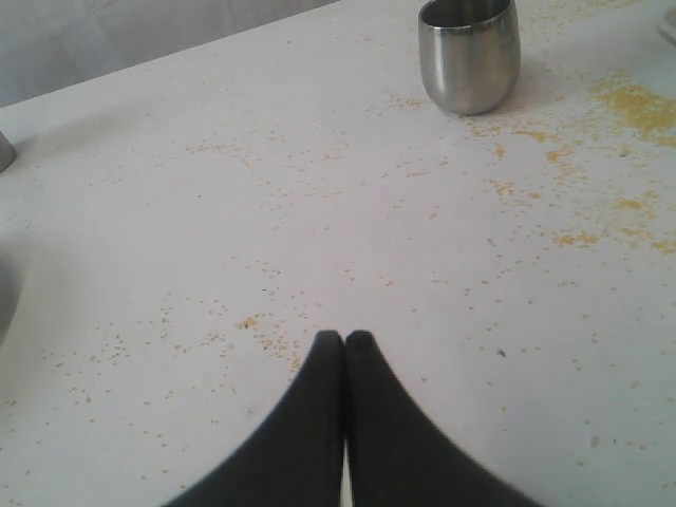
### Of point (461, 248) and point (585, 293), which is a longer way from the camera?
point (461, 248)

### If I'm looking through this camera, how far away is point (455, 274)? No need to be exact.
~30 cm

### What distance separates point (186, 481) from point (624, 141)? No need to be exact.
~33 cm

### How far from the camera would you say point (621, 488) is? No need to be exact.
~20 cm

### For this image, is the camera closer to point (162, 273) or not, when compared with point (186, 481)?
no

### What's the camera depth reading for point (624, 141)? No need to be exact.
~34 cm

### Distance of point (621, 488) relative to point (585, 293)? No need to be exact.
~10 cm

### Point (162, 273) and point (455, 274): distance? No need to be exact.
~20 cm

